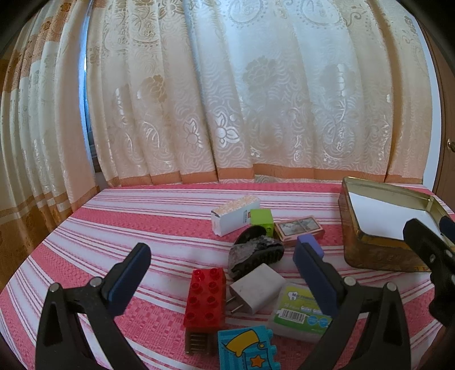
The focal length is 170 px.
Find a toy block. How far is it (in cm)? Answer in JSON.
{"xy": [206, 302], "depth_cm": 12.6}
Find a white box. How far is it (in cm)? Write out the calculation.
Position in the image: (231, 216)
Edges: (212, 224), (259, 203)
Span in pixels = sqrt((259 - 212)**2 + (224 - 203)**2) = 51 px
True span ~ 8.2 cm
Distance from the camera = focal length * true span / span in pixels = 170 * 8.2 / 51 = 27.3 cm
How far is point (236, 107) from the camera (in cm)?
33.7
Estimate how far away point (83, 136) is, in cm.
39.3
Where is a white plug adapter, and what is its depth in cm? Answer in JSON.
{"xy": [256, 289], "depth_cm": 15.0}
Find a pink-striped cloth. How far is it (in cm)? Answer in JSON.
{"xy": [168, 217], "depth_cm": 31.9}
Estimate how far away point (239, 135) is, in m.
0.370
